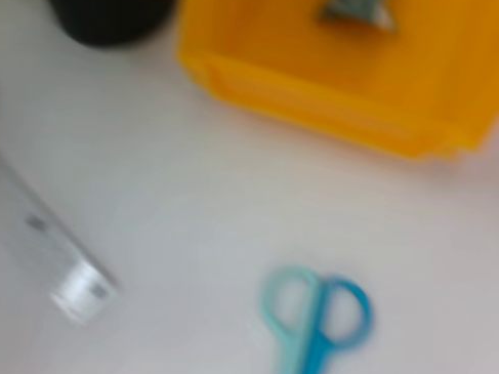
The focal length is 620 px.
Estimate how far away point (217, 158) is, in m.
0.318
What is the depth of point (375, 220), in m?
0.303
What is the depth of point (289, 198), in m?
0.309
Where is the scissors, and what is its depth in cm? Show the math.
Location: (306, 346)
Endpoints: (274, 335), (372, 318)
Size in pixels = sqrt((372 - 274)^2 + (335 - 318)^2) = 99 px
True size ≈ 4.6 cm
Depth = focal length * true size / size in pixels = 620 * 4.6 / 99 = 28.8 cm
